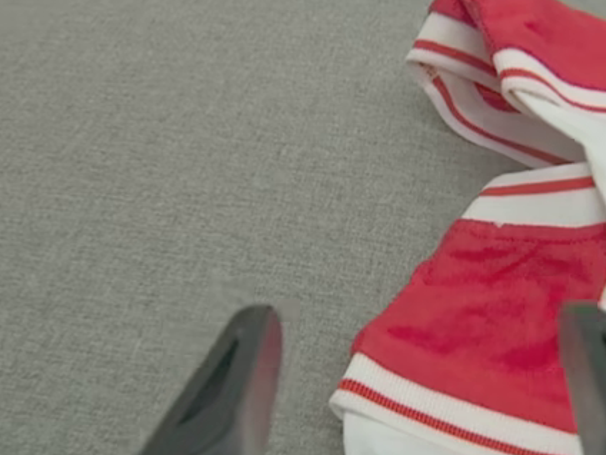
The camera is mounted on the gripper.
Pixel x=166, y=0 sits 35.7 cm from the camera.
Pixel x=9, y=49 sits 33.1 cm from the camera.
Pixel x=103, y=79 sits 30.4 cm from the camera.
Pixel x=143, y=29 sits 33.5 cm from the camera.
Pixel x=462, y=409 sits 17.1 cm from the camera.
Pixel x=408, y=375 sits 17.7 cm from the camera.
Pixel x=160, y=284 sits 21.9 cm from the camera.
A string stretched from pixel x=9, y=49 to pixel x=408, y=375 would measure 24.3 cm.
